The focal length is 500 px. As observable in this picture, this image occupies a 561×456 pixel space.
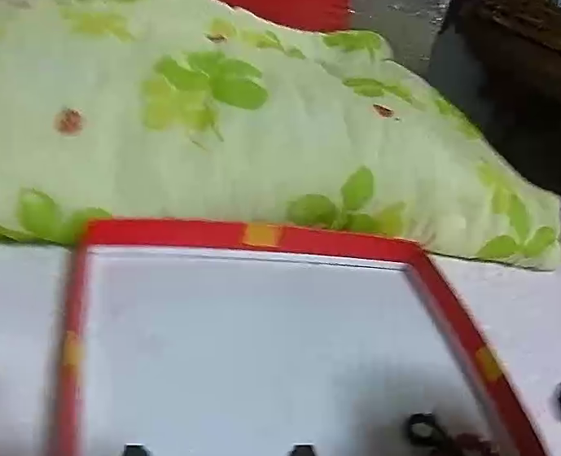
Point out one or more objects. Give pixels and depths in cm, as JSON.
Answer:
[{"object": "green floral pillow", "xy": [133, 116], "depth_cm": 35.1}, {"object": "red-rimmed tray", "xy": [525, 425], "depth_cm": 27.5}]

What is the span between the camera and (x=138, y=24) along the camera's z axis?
44.6 centimetres

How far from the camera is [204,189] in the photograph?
0.364 meters

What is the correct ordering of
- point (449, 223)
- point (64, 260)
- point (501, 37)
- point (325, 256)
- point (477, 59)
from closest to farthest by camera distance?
point (64, 260)
point (325, 256)
point (449, 223)
point (501, 37)
point (477, 59)

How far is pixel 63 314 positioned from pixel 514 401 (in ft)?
0.978

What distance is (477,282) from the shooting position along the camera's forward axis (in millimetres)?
467

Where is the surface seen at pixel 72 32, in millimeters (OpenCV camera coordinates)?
(-170, -177, 383)

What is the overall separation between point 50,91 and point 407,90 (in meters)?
0.397

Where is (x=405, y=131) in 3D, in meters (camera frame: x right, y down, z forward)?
(0.110, -0.088, 0.430)

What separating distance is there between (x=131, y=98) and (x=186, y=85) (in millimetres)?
48

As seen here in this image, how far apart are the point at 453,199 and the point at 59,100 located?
1.137 feet

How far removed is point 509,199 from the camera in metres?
0.485

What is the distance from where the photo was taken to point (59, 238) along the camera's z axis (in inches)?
13.25

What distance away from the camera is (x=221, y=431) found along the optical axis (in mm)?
240

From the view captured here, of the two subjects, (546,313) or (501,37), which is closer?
(546,313)

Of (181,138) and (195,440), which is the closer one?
(195,440)

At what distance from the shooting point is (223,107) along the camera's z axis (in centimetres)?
38.2

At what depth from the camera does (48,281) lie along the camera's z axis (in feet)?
1.024
